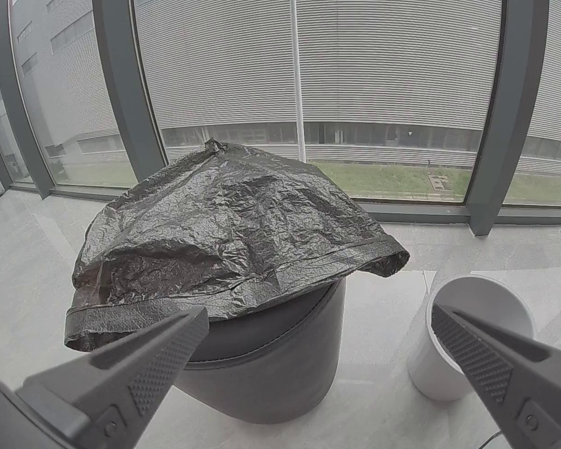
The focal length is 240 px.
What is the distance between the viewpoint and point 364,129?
732 mm

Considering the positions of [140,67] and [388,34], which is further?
[140,67]

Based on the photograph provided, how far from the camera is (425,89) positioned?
22.86 inches

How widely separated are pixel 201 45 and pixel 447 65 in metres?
0.818

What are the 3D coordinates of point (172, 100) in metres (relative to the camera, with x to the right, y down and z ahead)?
(-0.443, -0.469, 0.828)

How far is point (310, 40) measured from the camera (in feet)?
1.900

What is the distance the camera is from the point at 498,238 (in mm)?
693

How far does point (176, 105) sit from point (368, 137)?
748mm

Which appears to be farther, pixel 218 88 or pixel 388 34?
pixel 218 88

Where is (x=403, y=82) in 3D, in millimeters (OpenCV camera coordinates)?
(375, -439, 587)

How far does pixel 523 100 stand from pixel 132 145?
1.404m

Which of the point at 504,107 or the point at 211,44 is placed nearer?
the point at 504,107

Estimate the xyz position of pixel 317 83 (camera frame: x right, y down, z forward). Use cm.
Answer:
(10.9, -45.0, 66.6)

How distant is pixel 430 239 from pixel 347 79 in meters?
0.638

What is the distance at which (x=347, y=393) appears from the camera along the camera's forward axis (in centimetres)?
47.6

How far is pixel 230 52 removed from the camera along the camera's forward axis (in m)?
0.658

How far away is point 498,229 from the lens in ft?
2.361

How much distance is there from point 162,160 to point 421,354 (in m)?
1.149

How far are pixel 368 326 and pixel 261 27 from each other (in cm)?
93.0

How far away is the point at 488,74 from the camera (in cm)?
47.6

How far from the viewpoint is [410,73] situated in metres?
0.561
